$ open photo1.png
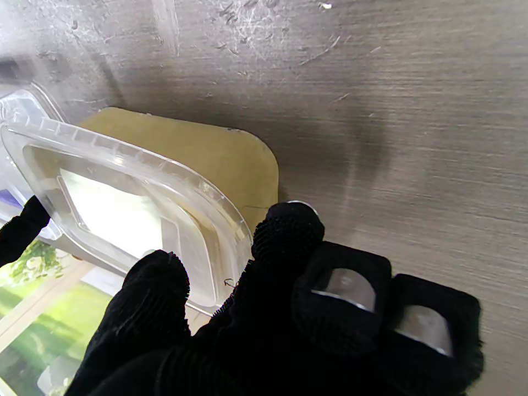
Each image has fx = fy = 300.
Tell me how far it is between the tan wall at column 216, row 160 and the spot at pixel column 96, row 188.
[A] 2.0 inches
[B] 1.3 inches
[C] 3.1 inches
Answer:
[C]
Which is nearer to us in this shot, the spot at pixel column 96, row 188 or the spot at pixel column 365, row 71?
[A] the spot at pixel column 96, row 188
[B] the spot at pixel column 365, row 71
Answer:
[B]
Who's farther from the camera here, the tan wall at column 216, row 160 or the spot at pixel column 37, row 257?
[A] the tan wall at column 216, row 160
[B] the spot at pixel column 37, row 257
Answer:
[B]
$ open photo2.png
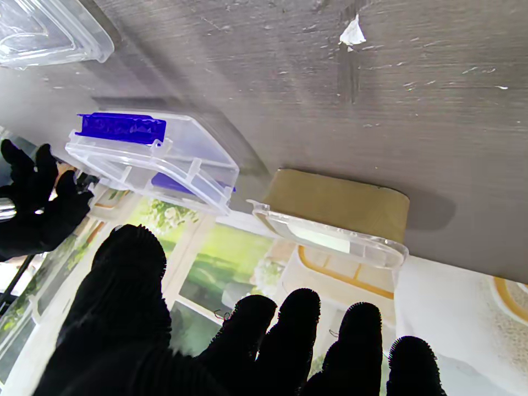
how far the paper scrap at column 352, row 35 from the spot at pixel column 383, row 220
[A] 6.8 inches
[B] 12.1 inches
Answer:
[A]
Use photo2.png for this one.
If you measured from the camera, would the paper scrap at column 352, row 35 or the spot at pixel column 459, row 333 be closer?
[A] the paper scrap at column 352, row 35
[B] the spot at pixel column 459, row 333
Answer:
[A]
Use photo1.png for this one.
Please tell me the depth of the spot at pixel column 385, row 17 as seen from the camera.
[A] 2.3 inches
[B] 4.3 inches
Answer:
[B]
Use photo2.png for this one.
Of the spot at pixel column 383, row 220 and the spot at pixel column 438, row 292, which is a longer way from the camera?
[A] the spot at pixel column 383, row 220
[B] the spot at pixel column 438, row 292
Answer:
[B]
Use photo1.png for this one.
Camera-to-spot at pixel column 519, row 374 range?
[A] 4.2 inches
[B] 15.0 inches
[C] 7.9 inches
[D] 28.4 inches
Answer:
[C]
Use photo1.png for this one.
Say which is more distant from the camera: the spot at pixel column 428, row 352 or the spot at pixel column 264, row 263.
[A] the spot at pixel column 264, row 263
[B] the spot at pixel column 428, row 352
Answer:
[A]
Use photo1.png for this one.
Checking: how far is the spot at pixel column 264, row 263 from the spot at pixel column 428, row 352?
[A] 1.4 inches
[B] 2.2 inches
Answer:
[B]
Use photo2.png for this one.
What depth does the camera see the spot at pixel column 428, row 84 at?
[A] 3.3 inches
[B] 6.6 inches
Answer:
[B]
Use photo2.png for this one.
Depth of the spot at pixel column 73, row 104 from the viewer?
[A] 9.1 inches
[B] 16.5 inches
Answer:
[B]
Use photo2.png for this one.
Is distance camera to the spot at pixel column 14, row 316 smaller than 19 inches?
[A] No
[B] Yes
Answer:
[A]
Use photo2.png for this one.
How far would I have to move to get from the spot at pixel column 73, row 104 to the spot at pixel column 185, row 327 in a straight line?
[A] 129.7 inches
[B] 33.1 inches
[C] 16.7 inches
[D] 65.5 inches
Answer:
[C]
